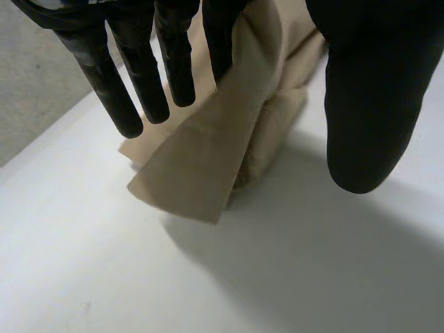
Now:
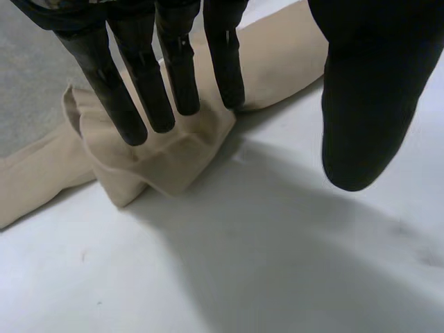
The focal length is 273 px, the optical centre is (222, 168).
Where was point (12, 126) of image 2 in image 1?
[64, 80]
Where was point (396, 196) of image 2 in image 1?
out of view
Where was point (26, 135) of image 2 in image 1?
[76, 89]
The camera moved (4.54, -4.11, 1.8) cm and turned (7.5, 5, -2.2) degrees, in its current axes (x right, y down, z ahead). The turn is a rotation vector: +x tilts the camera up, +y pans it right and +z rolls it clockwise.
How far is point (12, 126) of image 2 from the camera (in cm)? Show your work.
Same point in image 1: (64, 80)
Lens distortion: small
Corrected for the turn = (64, 80) rotated by (-7.5, -5, 2.2) degrees = (40, 108)
Parallax in x = 40 − 12 = 28 px
Pixels from centre = 40 − 222 = -182 px
Depth = (focal length × move right − pixels from centre × move ahead) ÷ parallax = (273 × 4.54 − (-182) × 1.8) ÷ 28 = (1239.42 − (-327.6)) ÷ 28 = 1567.02 ÷ 28 = 56.0 cm
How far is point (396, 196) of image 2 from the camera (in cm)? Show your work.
Same point in image 1: out of view, so can't triangulate
Estimated depth ≈ 20.4 cm
